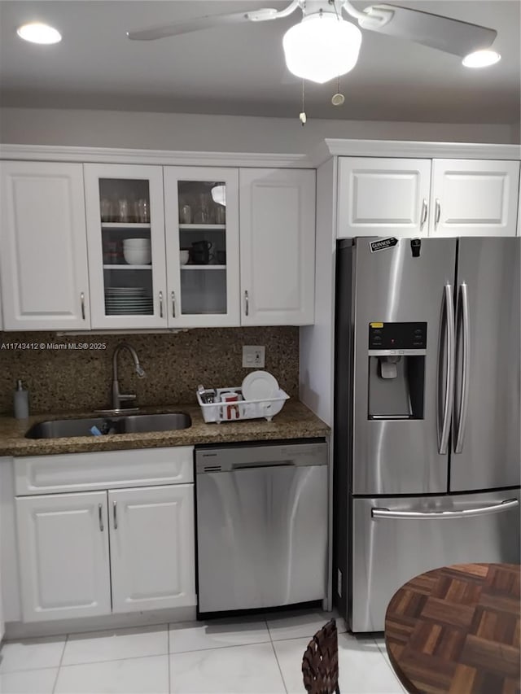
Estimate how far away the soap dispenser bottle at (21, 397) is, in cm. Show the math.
Endpoints: (20, 379), (21, 420)
True size ≈ 21.3 cm
Size in pixels = √((21 - 20)² + (420 - 379)²) = 41 px
Focal length ≈ 510 px
Distance from the camera = focal length · true size / size in pixels = 510 · 21.3 / 41 = 265.0 cm
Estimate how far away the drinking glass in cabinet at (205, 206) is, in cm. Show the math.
Endpoints: (206, 193), (204, 224)
True size ≈ 15.5 cm
Size in pixels = √((206 - 204)² + (224 - 193)²) = 31 px
Distance from the camera = focal length · true size / size in pixels = 510 · 15.5 / 31 = 255.0 cm
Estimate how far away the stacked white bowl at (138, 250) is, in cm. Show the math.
Endpoints: (122, 251), (151, 251)
True size ≈ 13.9 cm
Size in pixels = 151 - 122 = 29 px
Distance from the camera = focal length · true size / size in pixels = 510 · 13.9 / 29 = 244.4 cm
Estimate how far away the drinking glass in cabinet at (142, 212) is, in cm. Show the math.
Endpoints: (141, 198), (142, 224)
True size ≈ 12.9 cm
Size in pixels = √((142 - 141)² + (224 - 198)²) = 26 px
Distance from the camera = focal length · true size / size in pixels = 510 · 12.9 / 26 = 253.0 cm
